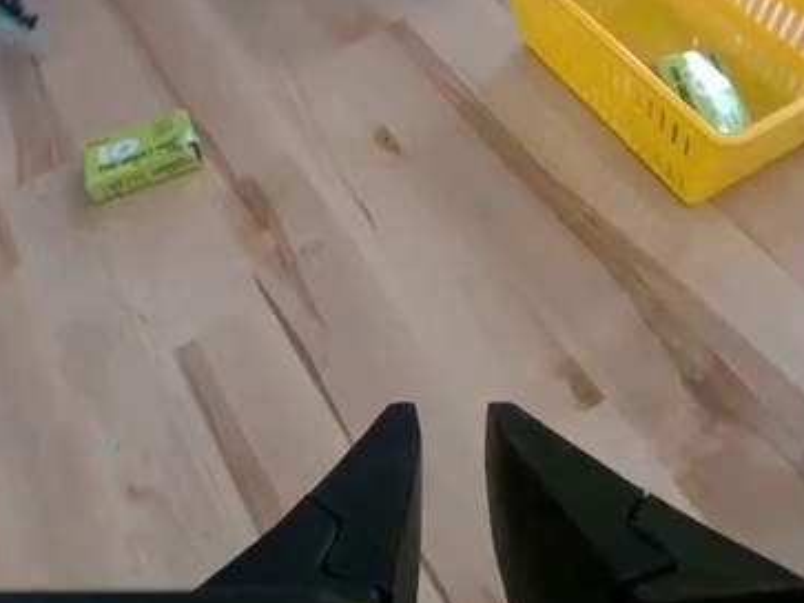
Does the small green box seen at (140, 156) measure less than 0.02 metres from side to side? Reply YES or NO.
NO
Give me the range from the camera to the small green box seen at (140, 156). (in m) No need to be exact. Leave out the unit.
0.33
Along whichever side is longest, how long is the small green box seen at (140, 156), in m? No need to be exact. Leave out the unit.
0.05
